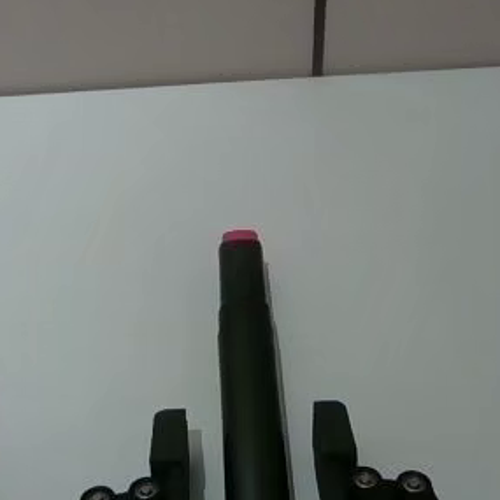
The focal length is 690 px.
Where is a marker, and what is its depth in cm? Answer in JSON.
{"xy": [258, 492], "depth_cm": 15.2}
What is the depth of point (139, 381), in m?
0.198
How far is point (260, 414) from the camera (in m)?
0.165
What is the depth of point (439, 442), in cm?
18.1
